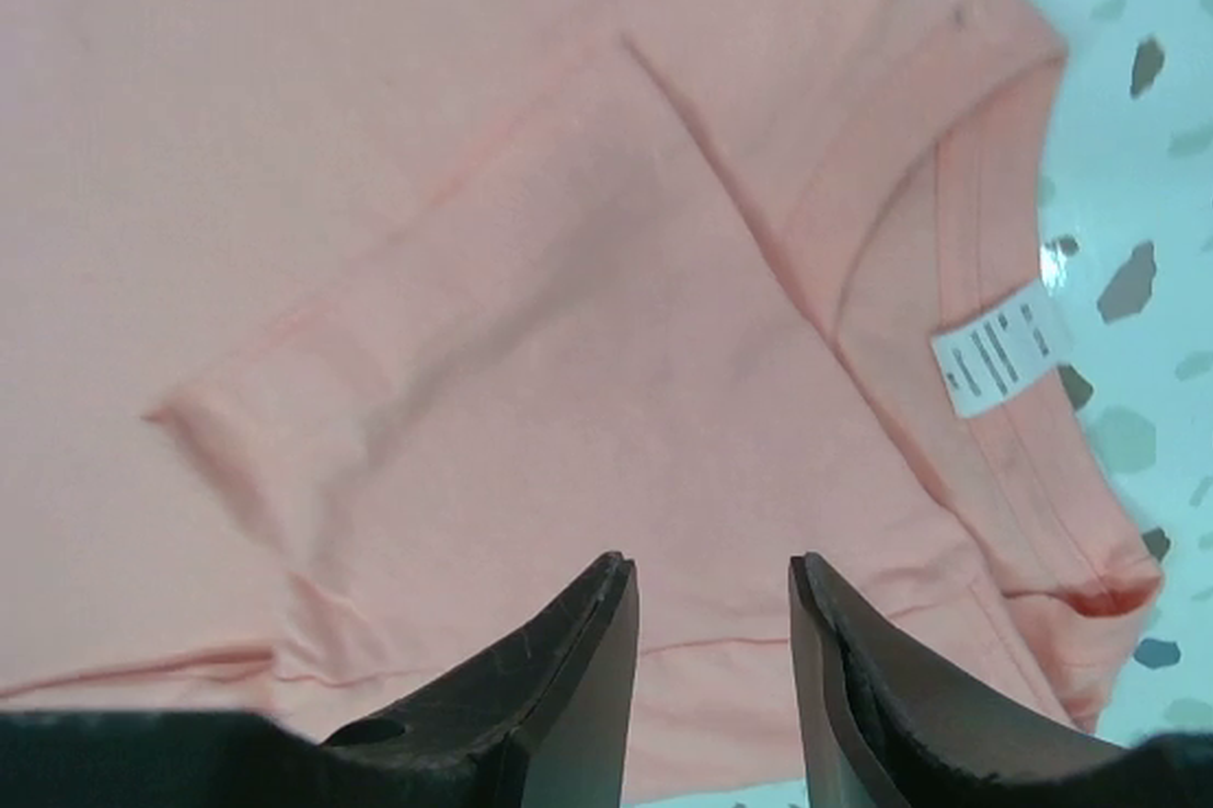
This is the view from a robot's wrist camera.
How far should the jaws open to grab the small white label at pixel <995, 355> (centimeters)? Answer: Around 2.4 centimeters
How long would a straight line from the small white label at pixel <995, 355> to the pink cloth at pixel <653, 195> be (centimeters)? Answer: Around 10.4 centimeters
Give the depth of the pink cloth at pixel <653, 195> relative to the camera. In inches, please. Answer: Around 9.0 inches
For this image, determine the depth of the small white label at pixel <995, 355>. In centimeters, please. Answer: Around 24.1 centimeters
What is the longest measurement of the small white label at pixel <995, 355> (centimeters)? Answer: Around 3.5 centimeters
